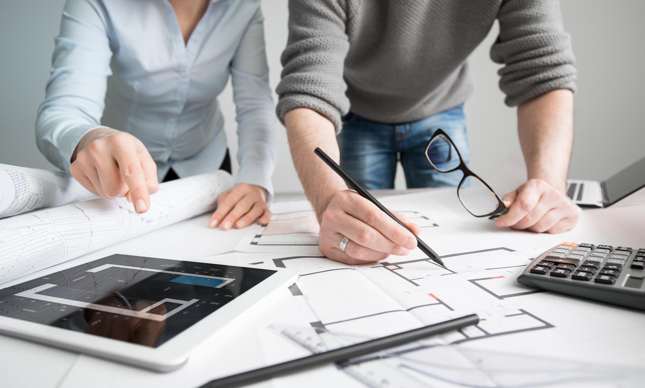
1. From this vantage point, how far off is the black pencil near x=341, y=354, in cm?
Looks like 23.6 cm.
